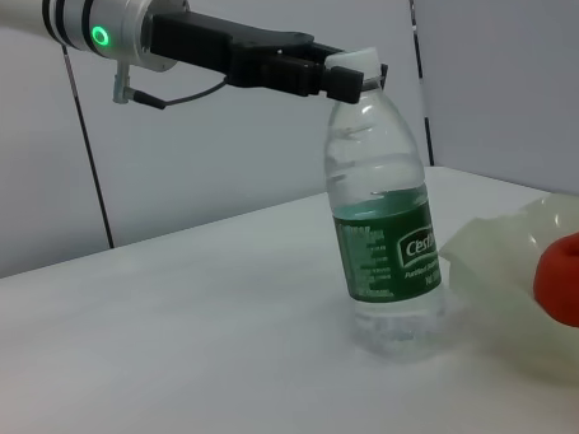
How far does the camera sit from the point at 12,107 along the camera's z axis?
81.0 centimetres

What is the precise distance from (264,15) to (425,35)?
19.4 cm

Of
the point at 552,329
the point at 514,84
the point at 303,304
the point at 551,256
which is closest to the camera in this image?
the point at 552,329

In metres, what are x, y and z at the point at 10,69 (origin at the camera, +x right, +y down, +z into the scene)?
(-0.290, -0.154, 0.801)

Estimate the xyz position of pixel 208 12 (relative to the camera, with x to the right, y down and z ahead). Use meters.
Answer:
(-0.090, -0.227, 0.846)

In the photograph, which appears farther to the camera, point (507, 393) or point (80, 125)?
point (80, 125)

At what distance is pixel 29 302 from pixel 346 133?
0.401 metres

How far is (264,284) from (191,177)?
26.8 cm

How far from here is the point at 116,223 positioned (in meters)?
0.872

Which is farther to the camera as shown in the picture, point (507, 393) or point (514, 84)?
point (514, 84)

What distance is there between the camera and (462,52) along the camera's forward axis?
84.7 centimetres

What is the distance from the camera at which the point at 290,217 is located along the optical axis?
84.8 cm

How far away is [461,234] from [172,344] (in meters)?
0.224

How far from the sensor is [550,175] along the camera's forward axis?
770 millimetres

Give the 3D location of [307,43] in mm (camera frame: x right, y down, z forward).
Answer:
(11, -104, 460)

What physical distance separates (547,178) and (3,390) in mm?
535

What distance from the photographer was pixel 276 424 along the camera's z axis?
43.9 centimetres

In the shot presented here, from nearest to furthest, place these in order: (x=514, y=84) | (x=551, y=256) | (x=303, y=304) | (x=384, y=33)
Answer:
(x=551, y=256), (x=303, y=304), (x=514, y=84), (x=384, y=33)

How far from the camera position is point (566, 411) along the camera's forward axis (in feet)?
1.325

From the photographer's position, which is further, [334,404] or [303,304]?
[303,304]

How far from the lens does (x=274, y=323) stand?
0.574 m

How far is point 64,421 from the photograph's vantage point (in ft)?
1.592

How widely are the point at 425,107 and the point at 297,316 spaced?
449 millimetres
